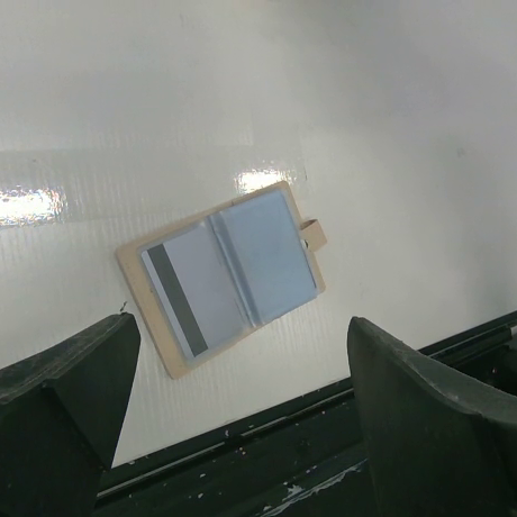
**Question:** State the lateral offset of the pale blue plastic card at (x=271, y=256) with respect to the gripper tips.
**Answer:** Right: 0.016 metres.

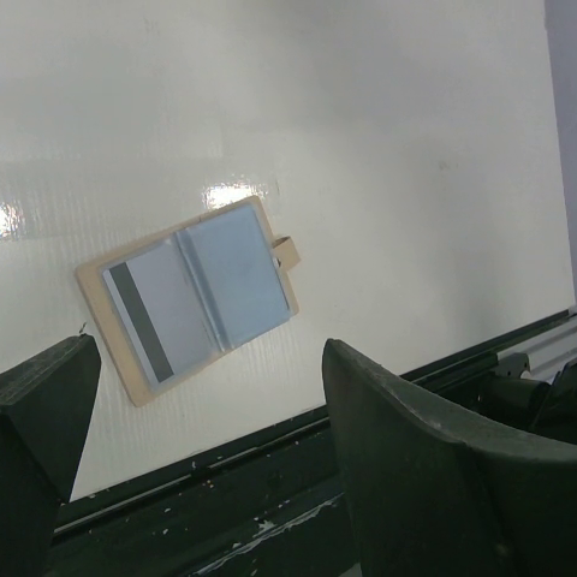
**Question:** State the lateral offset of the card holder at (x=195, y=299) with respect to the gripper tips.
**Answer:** Left: 0.017 metres.

